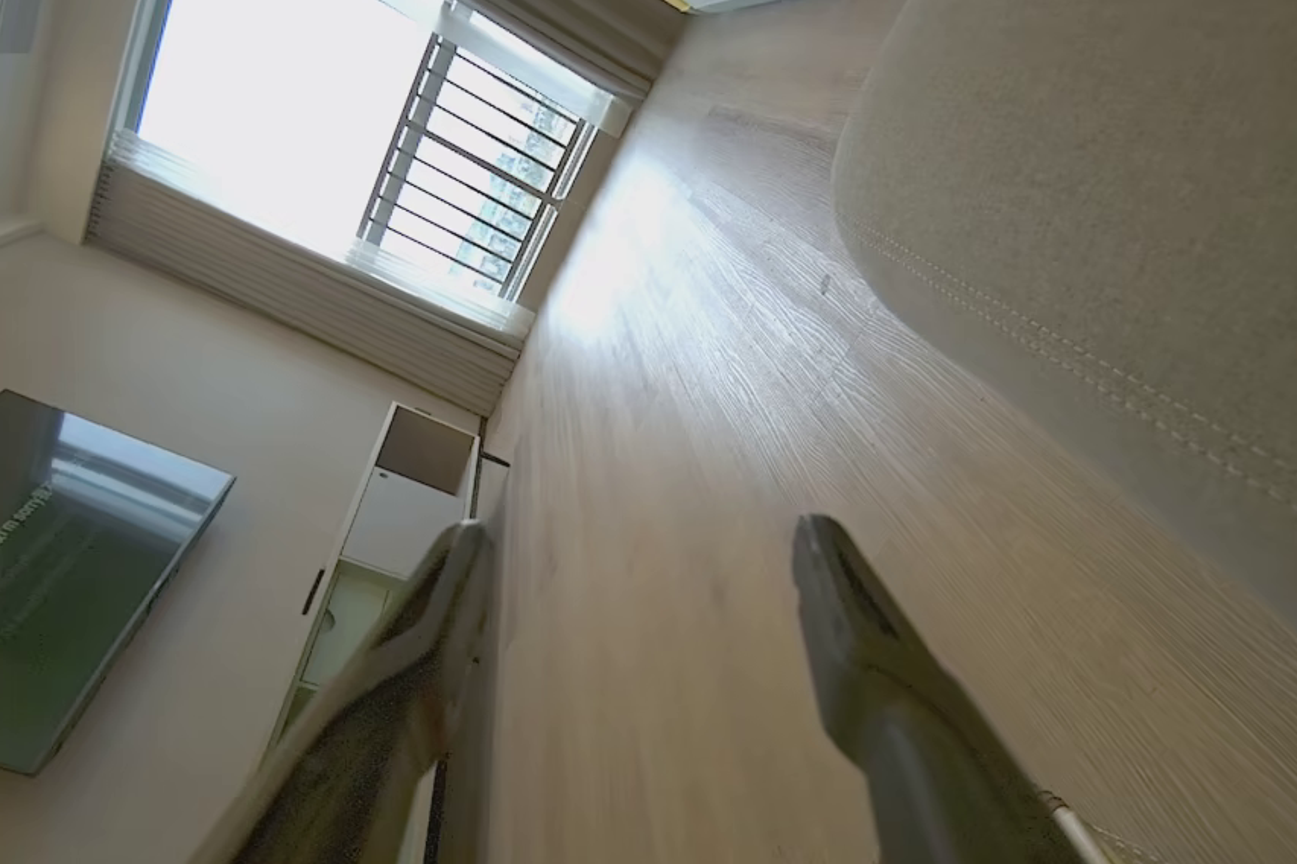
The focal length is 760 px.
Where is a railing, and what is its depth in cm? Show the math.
Location: (490, 143)
Edge pixels: (437, 265), (513, 78)
Apparent size = sqrt((513 - 437)^2 + (265 - 78)^2) = 202 px
Physical size ≈ 97.5 cm
Depth = focal length * physical size / apparent size = 760 * 97.5 / 202 = 366.8 cm
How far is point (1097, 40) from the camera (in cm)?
25.0
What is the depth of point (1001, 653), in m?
0.640
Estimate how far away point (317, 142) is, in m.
3.559
